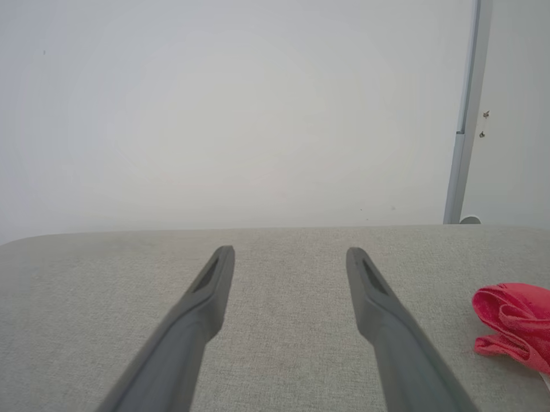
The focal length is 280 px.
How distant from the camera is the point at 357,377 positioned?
0.708 ft

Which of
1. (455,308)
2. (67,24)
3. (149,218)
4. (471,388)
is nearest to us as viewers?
(471,388)

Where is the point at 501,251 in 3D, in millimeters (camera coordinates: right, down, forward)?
(279, 57, 332)

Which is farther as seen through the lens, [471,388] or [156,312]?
[156,312]

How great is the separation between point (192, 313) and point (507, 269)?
0.361 metres

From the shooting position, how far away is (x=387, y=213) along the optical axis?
0.593m

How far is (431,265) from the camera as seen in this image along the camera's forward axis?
0.319 meters

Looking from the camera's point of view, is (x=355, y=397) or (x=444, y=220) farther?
(x=444, y=220)

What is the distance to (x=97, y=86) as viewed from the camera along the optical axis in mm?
554

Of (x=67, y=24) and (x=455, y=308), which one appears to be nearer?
(x=455, y=308)

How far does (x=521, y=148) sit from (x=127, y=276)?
71.9 cm

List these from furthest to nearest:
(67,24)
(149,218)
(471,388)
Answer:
(149,218) → (67,24) → (471,388)

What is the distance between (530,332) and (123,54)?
0.677 m

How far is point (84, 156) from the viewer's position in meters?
0.632

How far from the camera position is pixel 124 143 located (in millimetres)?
605

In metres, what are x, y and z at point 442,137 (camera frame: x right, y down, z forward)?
(0.312, -0.129, 0.511)

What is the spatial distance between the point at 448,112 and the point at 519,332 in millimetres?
421

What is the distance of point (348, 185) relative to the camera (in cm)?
58.1

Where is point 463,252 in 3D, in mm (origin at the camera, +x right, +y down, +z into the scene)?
(232, 57, 336)

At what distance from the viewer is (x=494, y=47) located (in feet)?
1.450

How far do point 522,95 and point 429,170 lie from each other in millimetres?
203

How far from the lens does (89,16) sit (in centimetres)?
48.4

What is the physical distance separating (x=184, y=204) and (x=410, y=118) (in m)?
0.507
